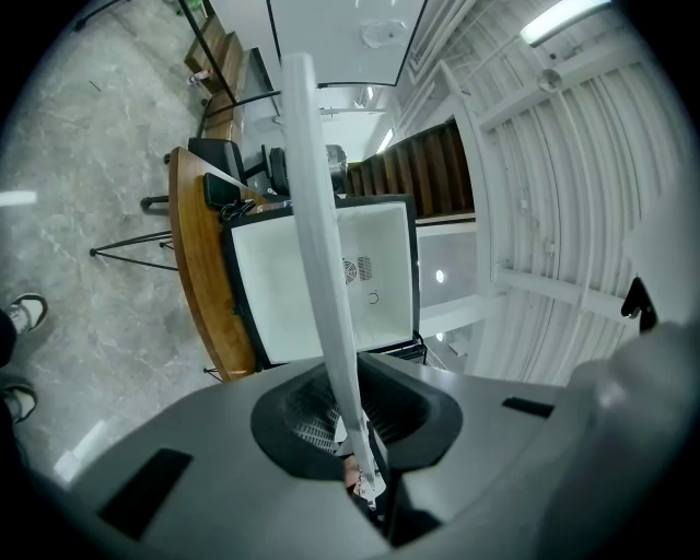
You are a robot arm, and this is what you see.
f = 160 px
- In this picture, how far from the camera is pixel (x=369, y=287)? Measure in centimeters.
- 62.3 centimeters
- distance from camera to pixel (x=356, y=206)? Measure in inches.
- 14.0 inches
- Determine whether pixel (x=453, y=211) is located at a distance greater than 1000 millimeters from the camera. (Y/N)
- Y
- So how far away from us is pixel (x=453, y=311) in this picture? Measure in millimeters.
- 1534 millimeters
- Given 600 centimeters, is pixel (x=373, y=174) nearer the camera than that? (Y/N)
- Y
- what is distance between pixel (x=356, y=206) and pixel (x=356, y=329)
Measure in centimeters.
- 37.7 centimeters
